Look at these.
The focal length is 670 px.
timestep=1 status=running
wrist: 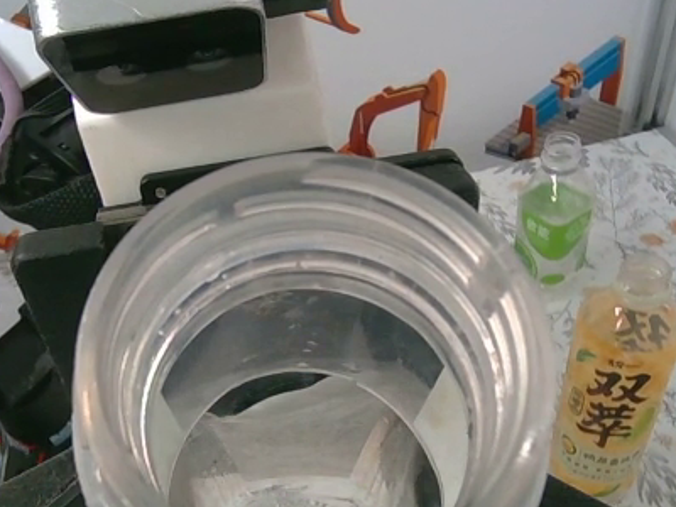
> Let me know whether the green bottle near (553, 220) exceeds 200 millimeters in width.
No
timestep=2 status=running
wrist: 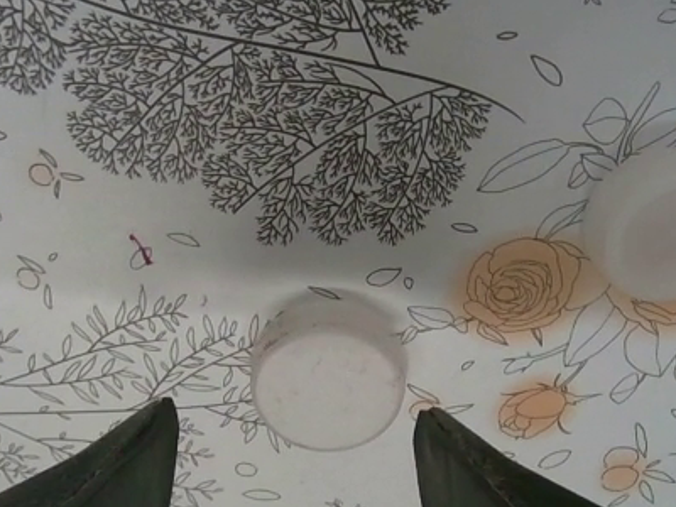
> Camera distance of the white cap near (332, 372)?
Roughly 164 millimeters
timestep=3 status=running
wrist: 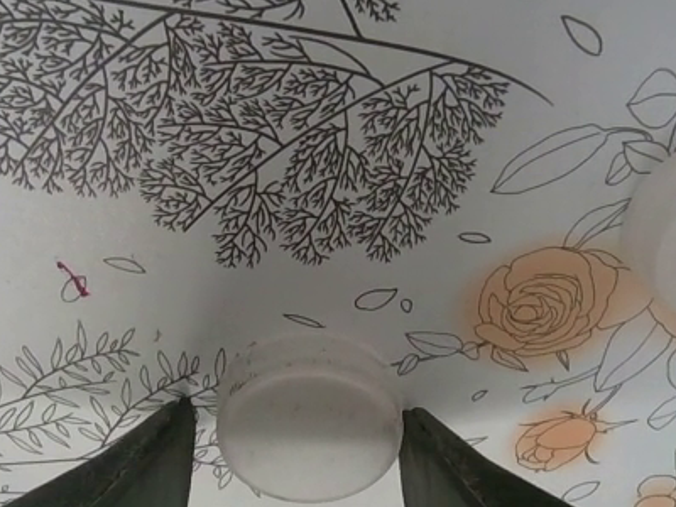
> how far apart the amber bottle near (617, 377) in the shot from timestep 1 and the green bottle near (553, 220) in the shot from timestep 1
Roughly 230 millimeters
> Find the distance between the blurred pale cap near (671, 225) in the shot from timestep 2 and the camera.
Roughly 140 millimeters
